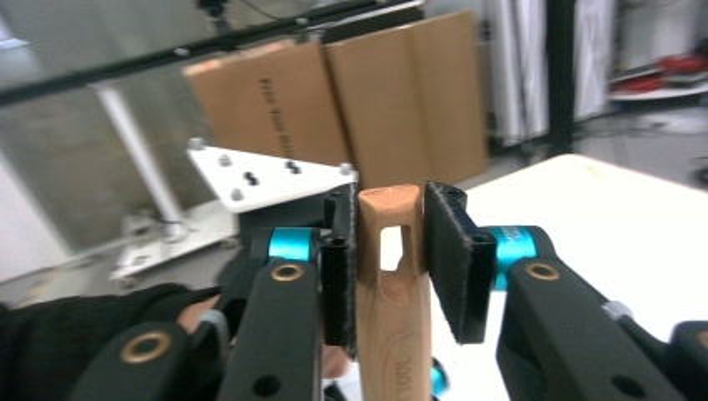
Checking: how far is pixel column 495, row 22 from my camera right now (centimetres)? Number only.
192.3
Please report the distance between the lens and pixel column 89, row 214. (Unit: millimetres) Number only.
2207
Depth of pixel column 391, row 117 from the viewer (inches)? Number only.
69.5
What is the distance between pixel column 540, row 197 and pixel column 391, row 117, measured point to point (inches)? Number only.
50.0
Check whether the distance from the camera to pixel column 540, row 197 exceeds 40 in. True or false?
False
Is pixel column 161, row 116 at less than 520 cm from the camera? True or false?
True
